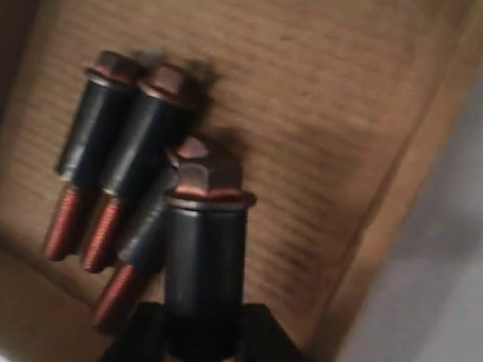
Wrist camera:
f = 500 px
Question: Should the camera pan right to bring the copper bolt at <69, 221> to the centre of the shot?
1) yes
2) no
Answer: 2

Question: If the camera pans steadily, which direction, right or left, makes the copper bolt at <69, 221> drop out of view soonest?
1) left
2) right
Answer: 2

